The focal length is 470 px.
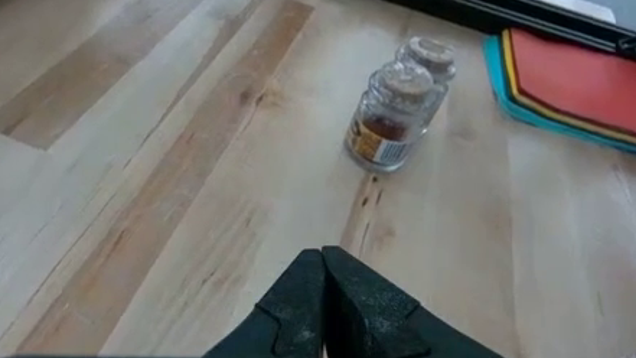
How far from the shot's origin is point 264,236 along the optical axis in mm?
244

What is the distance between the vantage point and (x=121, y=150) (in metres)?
0.260

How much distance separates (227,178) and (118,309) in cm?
9.7

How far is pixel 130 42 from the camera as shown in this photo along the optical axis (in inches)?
13.10

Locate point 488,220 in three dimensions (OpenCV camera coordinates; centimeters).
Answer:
(10.3, 2.5, 29.5)

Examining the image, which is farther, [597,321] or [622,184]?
[622,184]

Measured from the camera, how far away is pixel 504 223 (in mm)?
297

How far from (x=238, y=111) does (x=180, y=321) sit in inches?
5.97

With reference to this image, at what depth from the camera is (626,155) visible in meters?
0.384

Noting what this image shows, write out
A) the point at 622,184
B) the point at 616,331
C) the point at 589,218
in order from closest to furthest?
the point at 616,331 → the point at 589,218 → the point at 622,184

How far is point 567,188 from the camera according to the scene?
1.105 ft

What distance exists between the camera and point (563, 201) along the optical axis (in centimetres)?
32.6

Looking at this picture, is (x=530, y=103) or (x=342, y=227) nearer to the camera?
(x=342, y=227)

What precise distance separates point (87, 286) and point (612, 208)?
0.331 metres

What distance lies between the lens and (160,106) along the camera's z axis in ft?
0.965

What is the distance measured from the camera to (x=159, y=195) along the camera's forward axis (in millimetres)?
245

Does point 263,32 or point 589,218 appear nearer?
point 589,218

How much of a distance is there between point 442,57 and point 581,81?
185 mm

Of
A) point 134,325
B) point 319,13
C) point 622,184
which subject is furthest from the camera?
point 319,13

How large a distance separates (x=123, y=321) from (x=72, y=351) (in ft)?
0.075

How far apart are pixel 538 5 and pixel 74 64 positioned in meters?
0.444

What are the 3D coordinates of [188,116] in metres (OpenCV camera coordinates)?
(-0.084, -0.040, 0.294)

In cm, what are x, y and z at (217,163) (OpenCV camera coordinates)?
(-6.0, -0.9, 27.1)
